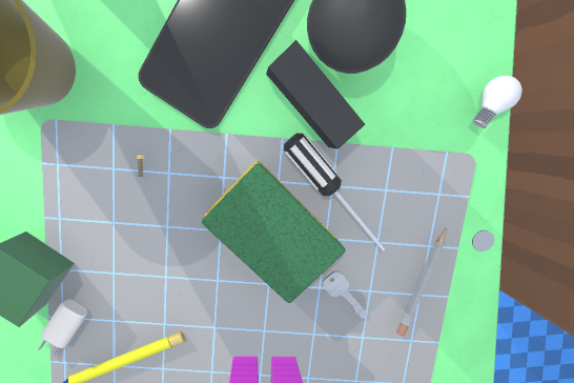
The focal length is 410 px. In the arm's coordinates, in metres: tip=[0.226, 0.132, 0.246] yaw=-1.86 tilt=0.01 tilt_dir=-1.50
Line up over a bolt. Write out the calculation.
Bolt: at (140, 164)
Spot straight below the gripper: (254, 230)
Gap right in the picture ≈ -0.092 m
Gap up in the picture ≈ 0.048 m
Picture right, in the arm's axes = (cos(yaw), sin(yaw)) = (cos(-1.86), sin(-1.86)) = (-0.285, -0.958)
Picture up, in the arm's axes = (-sin(yaw), cos(yaw)) = (0.958, -0.285)
Move = gap right × picture right + gap up × picture up = -0.092 × (-0.285, -0.958) + 0.048 × (0.958, -0.285) = (0.072, 0.074) m
Target = tip + move = (0.226, 0.132) + (0.072, 0.074) = (0.298, 0.206) m
Distance to move = √(0.072² + 0.074²) = 0.103 m
Lined up before moving (within 0.02 m)? 0.103 ≥ 0.02, so no
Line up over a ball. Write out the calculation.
Ball: at (355, 24)
Spot straight below the gripper: (254, 230)
Gap right in the picture ≈ 0.063 m
Gap up in the picture ≈ 0.139 m
Picture right, in the arm's axes = (cos(yaw), sin(yaw)) = (cos(-1.86), sin(-1.86)) = (-0.285, -0.958)
Picture up, in the arm's axes = (-sin(yaw), cos(yaw)) = (0.958, -0.285)
Move = gap right × picture right + gap up × picture up = 0.063 × (-0.285, -0.958) + 0.139 × (0.958, -0.285) = (0.115, -0.100) m
Target = tip + move = (0.226, 0.132) + (0.115, -0.100) = (0.341, 0.032) m
Distance to move = √(0.115² + (-0.100)²) = 0.152 m
Lined up before moving (within 0.02 m)? 0.152 ≥ 0.02, so no
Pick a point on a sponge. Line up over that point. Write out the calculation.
Sponge: at (272, 233)
Spot straight below the gripper: (254, 230)
Gap right in the picture ≈ 0.014 m
Gap up in the picture ≈ -0.002 m
Picture right, in the arm's axes = (cos(yaw), sin(yaw)) = (cos(-1.86), sin(-1.86)) = (-0.285, -0.958)
Picture up, in the arm's axes = (-sin(yaw), cos(yaw)) = (0.958, -0.285)
Move = gap right × picture right + gap up × picture up = 0.014 × (-0.285, -0.958) + (-0.002) × (0.958, -0.285) = (-0.006, -0.013) m
Target = tip + move = (0.226, 0.132) + (-0.006, -0.013) = (0.220, 0.119) m
Distance to move = √((-0.006)² + (-0.013)²) = 0.014 m
Lined up before moving (within 0.02 m)? 0.014 < 0.02, so yes
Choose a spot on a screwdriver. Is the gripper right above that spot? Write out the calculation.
Screwdriver: at (319, 173)
Spot straight below the gripper: (254, 230)
Gap right in the picture ≈ 0.051 m
Gap up in the picture ≈ 0.042 m
Picture right, in the arm's axes = (cos(yaw), sin(yaw)) = (cos(-1.86), sin(-1.86)) = (-0.285, -0.958)
Picture up, in the arm's axes = (-sin(yaw), cos(yaw)) = (0.958, -0.285)
Move = gap right × picture right + gap up × picture up = 0.051 × (-0.285, -0.958) + 0.042 × (0.958, -0.285) = (0.026, -0.061) m
Target = tip + move = (0.226, 0.132) + (0.026, -0.061) = (0.252, 0.071) m
Distance to move = √(0.026² + (-0.061)²) = 0.066 m
Lined up (within 0.02 m)? 0.066 ≥ 0.02, so no
